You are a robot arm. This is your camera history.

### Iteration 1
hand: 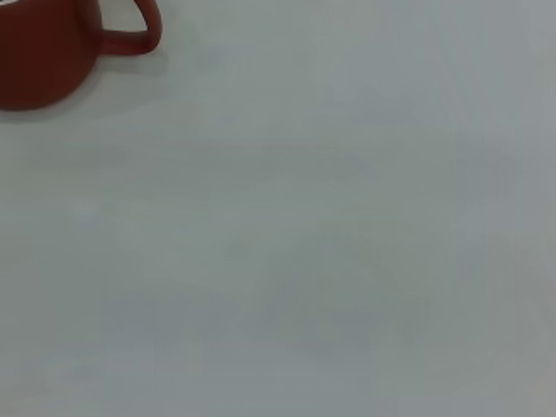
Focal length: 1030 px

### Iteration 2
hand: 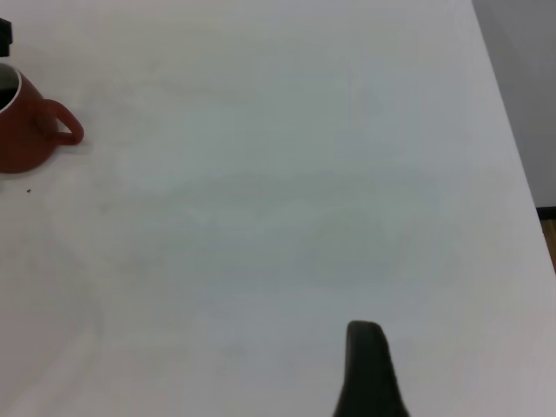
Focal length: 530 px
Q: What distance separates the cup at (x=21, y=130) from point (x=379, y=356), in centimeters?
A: 50.7 centimeters
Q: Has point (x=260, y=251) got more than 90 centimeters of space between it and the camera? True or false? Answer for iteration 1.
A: False
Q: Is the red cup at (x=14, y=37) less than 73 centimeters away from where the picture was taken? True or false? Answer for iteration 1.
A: True
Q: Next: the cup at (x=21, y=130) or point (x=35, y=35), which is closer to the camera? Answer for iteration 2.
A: The cup at (x=21, y=130)
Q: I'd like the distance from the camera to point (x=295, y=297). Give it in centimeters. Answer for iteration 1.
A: 52.4 centimeters
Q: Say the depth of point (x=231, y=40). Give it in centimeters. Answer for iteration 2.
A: 66.5 centimeters
